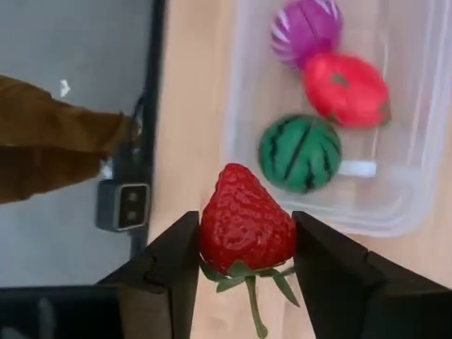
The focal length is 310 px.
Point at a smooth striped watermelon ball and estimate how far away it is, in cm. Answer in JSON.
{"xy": [299, 153], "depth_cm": 20.3}
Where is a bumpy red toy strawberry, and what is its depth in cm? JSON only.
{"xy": [245, 224], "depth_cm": 8.8}
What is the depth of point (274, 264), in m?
0.088
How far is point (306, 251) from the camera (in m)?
0.092
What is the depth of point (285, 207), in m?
0.273
